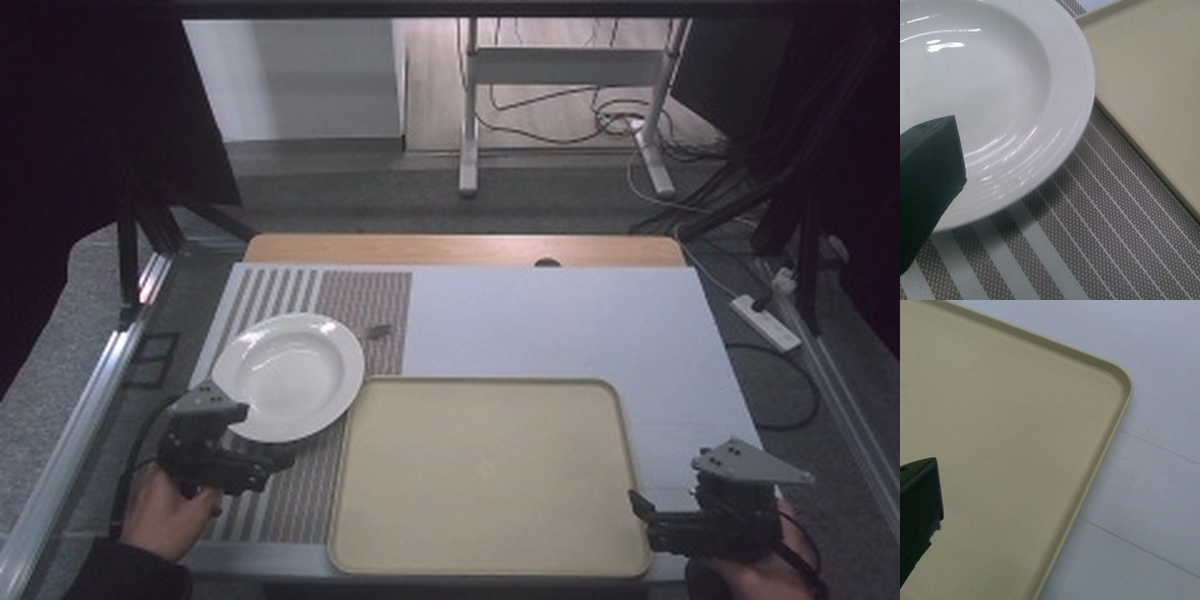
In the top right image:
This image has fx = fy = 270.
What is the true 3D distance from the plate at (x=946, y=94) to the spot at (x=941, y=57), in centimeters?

Approx. 3.5cm

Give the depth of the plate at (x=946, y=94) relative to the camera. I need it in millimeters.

Approx. 207mm

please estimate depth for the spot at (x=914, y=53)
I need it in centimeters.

Approx. 22.0cm

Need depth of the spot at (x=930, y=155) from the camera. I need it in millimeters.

Approx. 76mm

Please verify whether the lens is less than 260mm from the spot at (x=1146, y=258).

Yes

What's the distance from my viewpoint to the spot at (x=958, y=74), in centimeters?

Approx. 21.5cm

